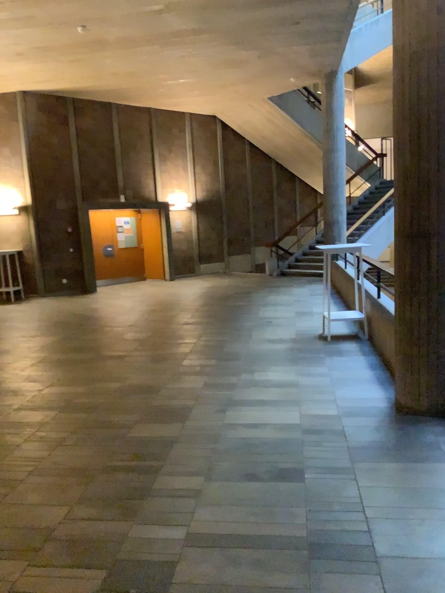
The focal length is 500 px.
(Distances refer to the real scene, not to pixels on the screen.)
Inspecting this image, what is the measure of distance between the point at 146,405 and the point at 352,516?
2.18 m

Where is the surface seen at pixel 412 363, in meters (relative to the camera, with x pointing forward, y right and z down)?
(3.73, 1.44, 0.55)

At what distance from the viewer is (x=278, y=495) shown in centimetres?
277

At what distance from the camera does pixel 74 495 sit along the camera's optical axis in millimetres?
2877

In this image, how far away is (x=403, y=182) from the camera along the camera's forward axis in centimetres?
366

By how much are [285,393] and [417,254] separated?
1.64m

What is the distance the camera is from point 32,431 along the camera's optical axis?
3.83 metres

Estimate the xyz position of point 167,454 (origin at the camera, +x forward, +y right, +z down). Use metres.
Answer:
(3.35, -0.37, 1.11)

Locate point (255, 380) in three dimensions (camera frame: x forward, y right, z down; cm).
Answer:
(480, 32, 87)

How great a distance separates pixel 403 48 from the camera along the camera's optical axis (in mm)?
3529

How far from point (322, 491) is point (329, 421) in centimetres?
99

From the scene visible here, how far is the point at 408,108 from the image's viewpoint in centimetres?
353

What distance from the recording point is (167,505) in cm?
273

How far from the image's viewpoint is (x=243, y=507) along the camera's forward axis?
2672 millimetres

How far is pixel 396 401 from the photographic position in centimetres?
390

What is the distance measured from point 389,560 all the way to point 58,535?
1614 mm

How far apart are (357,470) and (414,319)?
1.26 meters

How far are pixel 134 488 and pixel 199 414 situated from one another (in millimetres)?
1159
